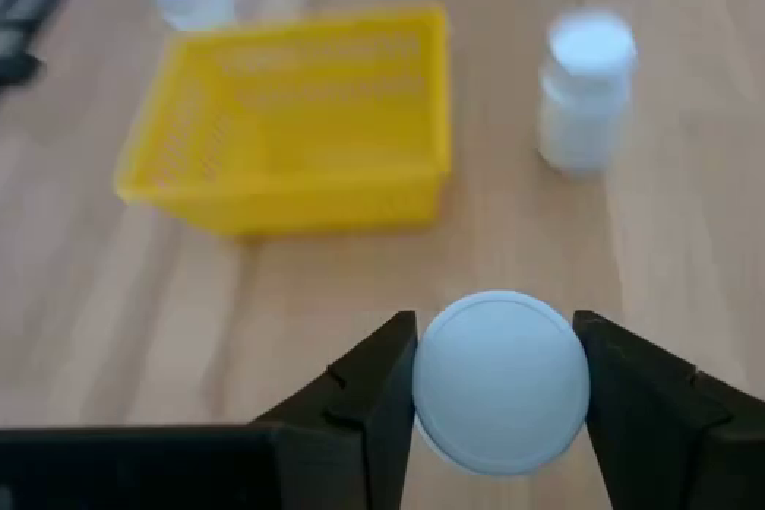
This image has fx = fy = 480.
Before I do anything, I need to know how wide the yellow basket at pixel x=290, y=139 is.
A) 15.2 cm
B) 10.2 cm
A
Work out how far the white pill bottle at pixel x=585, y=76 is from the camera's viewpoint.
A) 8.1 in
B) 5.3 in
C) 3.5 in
A
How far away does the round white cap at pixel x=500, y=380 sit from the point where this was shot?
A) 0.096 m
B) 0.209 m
A
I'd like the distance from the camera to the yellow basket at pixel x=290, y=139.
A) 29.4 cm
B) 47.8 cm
A
